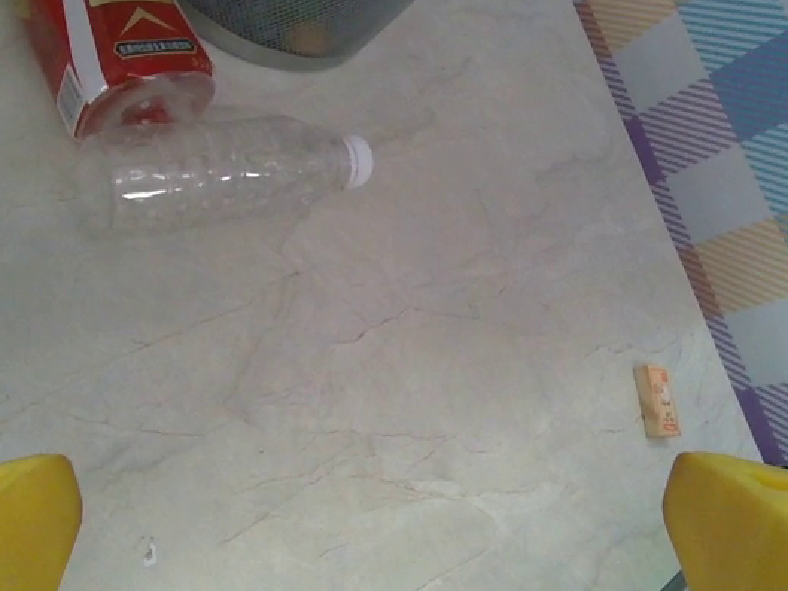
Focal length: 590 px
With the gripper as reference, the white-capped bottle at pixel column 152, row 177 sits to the left.
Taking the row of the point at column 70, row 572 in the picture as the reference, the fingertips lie above it.
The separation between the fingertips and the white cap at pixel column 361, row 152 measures 267 mm.
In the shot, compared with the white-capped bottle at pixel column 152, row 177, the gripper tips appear lower.
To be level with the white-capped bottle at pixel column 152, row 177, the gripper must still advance 184 mm.
